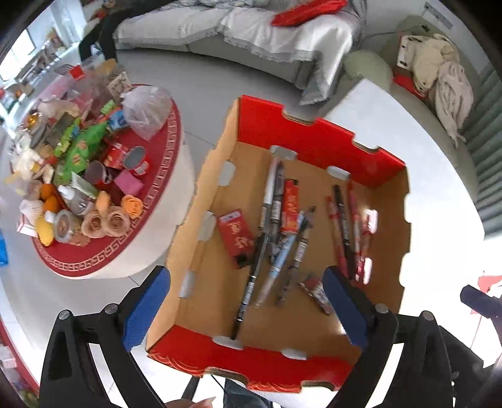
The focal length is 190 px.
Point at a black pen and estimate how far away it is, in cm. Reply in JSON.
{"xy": [251, 284], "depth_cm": 21.2}
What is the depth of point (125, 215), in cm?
40.3
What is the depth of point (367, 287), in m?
0.216
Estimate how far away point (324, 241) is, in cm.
24.4
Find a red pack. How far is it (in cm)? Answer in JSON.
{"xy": [235, 235], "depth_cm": 22.8}
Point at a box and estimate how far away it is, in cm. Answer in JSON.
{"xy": [317, 141], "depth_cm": 22.5}
